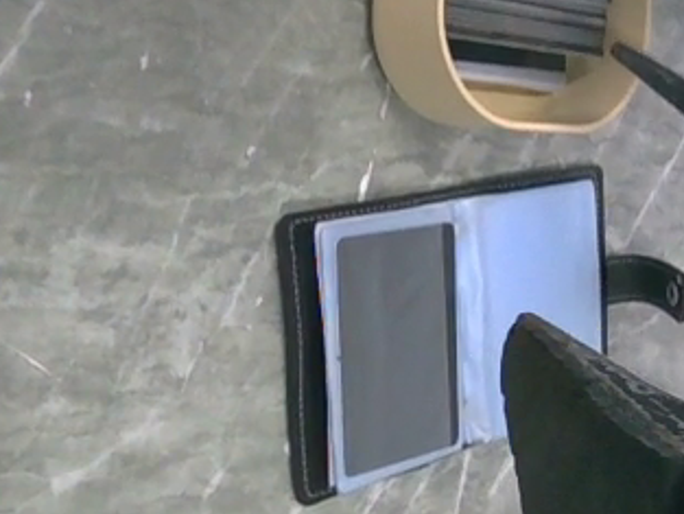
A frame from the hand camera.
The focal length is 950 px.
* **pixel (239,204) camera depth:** 12.3 in
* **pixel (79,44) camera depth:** 10.9 in
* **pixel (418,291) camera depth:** 13.7 in
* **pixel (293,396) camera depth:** 13.0 in
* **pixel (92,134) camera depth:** 11.1 in
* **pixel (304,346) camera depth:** 12.8 in
